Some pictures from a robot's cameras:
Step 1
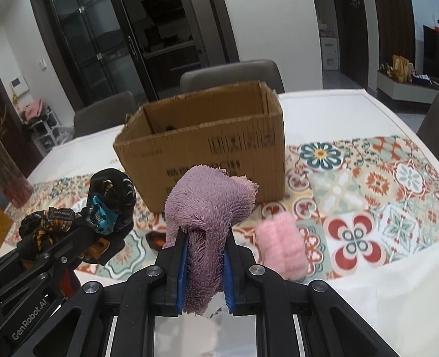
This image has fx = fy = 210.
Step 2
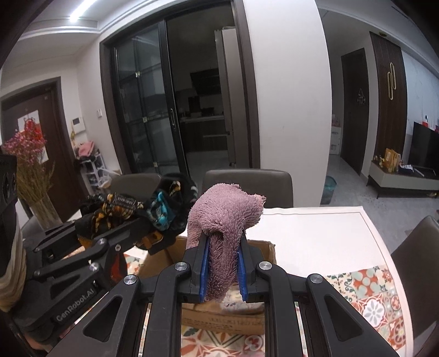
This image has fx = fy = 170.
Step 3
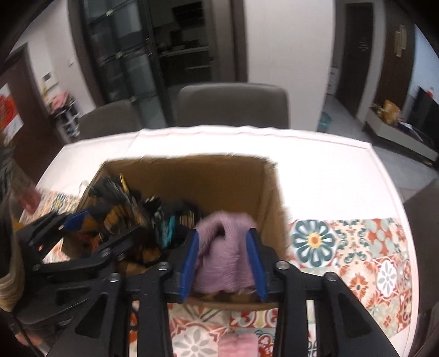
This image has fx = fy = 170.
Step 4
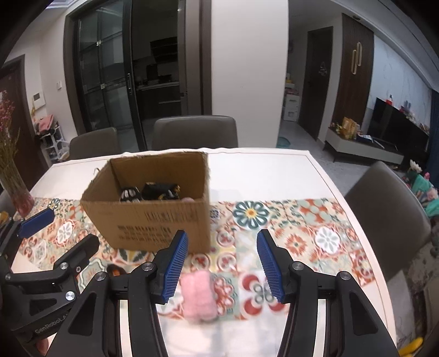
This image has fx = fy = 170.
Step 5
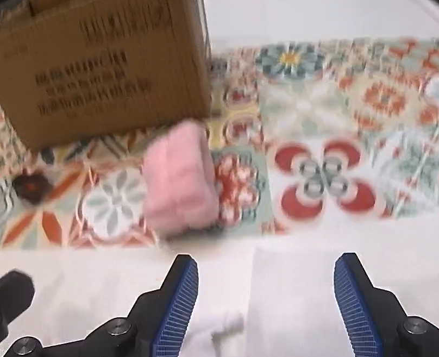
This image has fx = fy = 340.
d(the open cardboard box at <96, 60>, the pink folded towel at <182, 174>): 14.7 centimetres
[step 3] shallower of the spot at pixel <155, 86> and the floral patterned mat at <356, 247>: the floral patterned mat at <356, 247>
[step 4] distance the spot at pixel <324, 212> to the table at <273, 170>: 22.3 centimetres
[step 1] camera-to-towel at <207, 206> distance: 11.2 centimetres
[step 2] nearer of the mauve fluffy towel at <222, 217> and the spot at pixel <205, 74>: the mauve fluffy towel at <222, 217>
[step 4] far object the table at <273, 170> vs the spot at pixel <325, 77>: the spot at pixel <325, 77>
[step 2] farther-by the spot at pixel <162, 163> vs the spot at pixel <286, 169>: 40.0 centimetres
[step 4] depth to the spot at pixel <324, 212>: 40.9 centimetres
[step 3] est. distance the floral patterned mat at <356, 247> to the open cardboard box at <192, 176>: 32.5 centimetres
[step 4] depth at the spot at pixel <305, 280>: 6.4 centimetres
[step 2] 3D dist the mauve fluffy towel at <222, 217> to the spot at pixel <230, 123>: 154.0 centimetres
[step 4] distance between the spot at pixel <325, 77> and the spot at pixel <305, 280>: 313.1 centimetres
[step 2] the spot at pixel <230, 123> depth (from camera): 150.7 centimetres
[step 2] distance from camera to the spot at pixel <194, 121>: 326.0 centimetres
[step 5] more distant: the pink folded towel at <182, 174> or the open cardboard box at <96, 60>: the open cardboard box
